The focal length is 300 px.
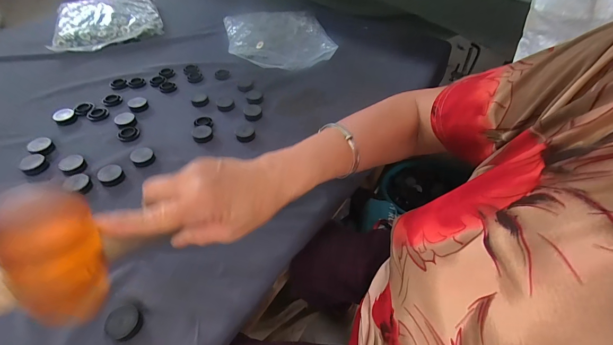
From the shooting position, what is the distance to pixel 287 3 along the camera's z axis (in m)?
1.092

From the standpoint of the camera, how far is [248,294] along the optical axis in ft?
1.176

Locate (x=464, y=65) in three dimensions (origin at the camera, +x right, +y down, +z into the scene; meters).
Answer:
(0.544, -0.369, 1.039)

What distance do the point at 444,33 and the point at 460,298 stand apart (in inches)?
31.78

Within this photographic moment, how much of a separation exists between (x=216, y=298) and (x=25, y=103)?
0.542m

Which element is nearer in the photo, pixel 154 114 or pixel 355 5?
pixel 154 114

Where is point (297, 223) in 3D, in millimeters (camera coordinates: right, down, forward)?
(-13, 71, 422)

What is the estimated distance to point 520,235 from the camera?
182mm

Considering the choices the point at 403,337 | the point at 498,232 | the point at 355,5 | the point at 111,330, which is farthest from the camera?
the point at 355,5

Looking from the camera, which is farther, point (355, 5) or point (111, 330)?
point (355, 5)

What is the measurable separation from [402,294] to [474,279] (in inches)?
3.17

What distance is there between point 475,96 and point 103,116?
58.8 centimetres

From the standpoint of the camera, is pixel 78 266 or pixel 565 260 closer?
pixel 565 260

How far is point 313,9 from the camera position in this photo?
1.053m

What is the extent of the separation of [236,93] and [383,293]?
18.19 inches

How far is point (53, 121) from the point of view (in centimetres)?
52.9

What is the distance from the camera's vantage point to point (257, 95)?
60.2 cm

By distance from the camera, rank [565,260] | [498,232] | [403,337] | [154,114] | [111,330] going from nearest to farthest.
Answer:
[565,260], [498,232], [403,337], [111,330], [154,114]

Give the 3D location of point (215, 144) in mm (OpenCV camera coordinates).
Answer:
(-156, -48, 512)

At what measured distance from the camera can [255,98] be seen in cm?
59.6

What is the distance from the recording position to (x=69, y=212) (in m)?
0.205

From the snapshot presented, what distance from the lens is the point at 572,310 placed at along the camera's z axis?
0.148 metres

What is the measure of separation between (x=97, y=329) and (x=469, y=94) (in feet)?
1.461
